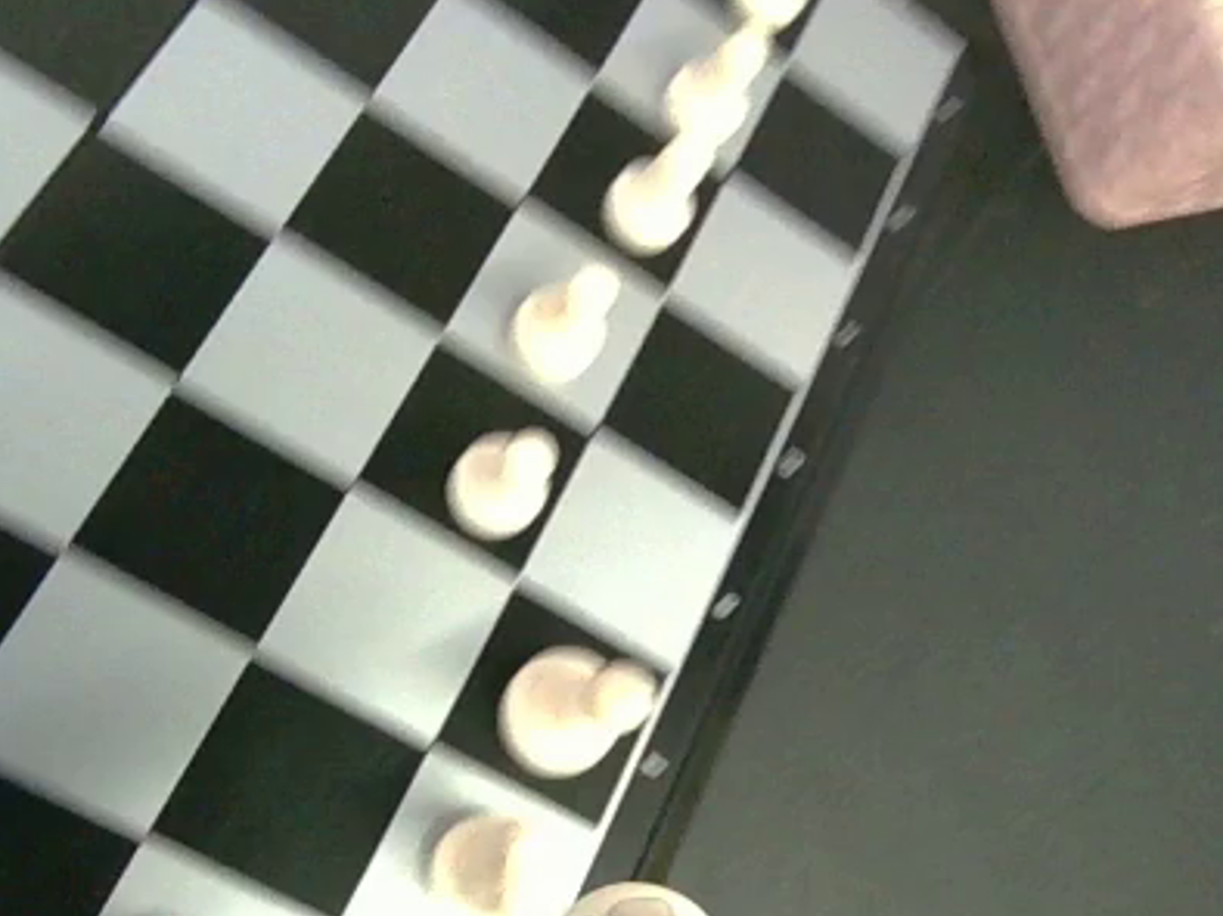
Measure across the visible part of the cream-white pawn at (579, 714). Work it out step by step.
True span ≈ 1.9 cm
Edges: (528, 663), (611, 747)
Apparent span = sqrt((611 - 528)^2 + (747 - 663)^2) = 118 px
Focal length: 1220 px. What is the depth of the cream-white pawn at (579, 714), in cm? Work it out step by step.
Depth = focal length * true span / apparent span = 1220 * 1.9 / 118 = 19.6 cm
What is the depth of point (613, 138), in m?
0.231
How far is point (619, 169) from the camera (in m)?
0.229
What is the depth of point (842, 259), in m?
0.246
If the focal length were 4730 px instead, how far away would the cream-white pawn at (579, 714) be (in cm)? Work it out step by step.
Depth = focal length * true span / apparent span = 4730 * 1.9 / 118 = 76.2 cm
